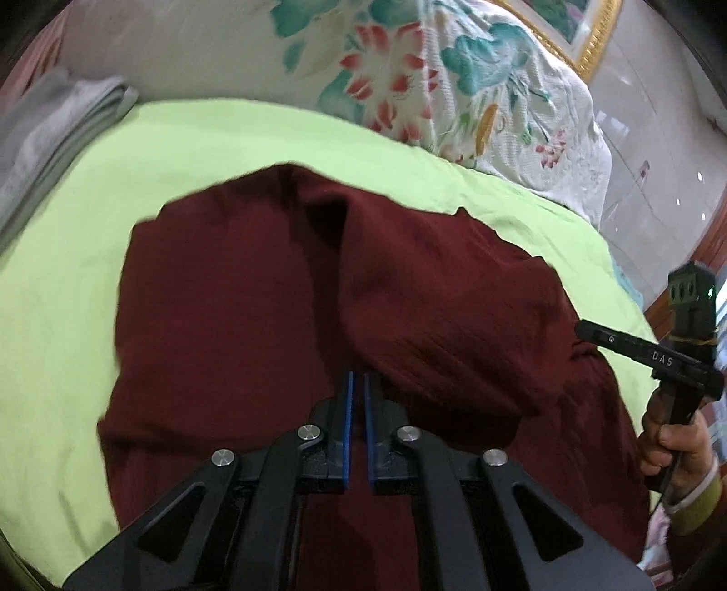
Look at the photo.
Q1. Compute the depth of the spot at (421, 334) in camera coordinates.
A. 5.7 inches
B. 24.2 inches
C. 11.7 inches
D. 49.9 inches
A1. A

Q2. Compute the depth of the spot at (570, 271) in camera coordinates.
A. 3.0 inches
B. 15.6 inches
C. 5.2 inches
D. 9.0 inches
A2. B

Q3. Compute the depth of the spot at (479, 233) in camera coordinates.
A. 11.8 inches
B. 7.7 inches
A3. A

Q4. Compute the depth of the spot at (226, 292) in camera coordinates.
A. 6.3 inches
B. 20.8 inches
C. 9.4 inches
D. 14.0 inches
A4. A

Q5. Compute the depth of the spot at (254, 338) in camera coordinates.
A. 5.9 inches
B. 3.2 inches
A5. A

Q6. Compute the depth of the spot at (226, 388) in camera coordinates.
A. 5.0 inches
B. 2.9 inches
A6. A

